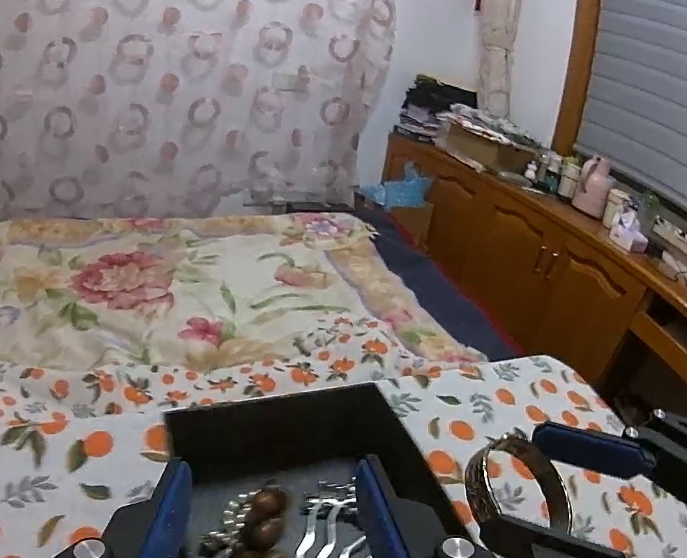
Okay, the floral bed at pixel x=166, y=290 versus the wooden cabinet at pixel x=564, y=254: which one's closer to the camera? The floral bed
Okay, the point at x=479, y=258 versus the black open box at pixel x=277, y=430: which one's closer to the camera? The black open box at pixel x=277, y=430
Okay, the point at x=562, y=443 versus the point at x=317, y=359: which one's closer to the camera? The point at x=562, y=443
